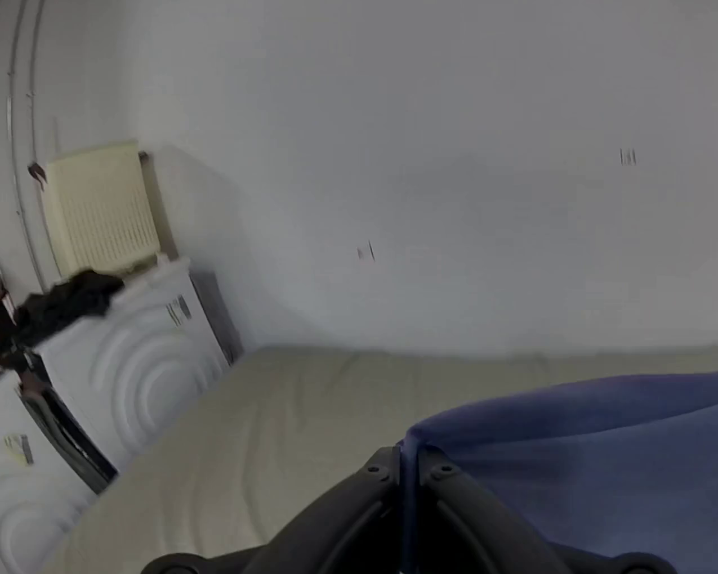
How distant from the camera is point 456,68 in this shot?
0.56 m

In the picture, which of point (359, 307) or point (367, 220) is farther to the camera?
point (359, 307)

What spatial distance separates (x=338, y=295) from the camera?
935 mm

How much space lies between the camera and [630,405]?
0.340 ft

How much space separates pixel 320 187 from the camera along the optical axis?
0.81 metres

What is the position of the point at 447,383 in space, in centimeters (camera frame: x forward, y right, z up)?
(61.3, 17.9, -19.7)

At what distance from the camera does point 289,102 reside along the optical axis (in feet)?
2.44

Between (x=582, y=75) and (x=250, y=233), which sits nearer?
(x=582, y=75)

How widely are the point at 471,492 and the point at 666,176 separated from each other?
78.2 cm

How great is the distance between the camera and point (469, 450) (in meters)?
0.11

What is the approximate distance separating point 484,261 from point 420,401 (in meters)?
0.36

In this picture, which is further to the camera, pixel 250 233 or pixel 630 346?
pixel 250 233

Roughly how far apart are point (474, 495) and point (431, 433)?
42mm

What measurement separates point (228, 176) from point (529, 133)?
0.84 metres

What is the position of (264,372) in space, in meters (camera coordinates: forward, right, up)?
(0.810, -0.254, -0.220)

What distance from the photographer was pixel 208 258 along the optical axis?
3.660 ft

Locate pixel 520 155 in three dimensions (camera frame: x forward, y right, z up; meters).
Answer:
(0.582, 0.328, 0.285)

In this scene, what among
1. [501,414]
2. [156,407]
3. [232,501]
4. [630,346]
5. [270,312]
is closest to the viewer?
[501,414]

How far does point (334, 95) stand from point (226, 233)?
1.891 feet

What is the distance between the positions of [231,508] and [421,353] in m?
0.64

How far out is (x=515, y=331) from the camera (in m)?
0.75

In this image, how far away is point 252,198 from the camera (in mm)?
920

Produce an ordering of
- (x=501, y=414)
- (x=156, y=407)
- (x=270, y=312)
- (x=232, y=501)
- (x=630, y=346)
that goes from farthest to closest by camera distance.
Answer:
(x=270, y=312)
(x=156, y=407)
(x=630, y=346)
(x=232, y=501)
(x=501, y=414)
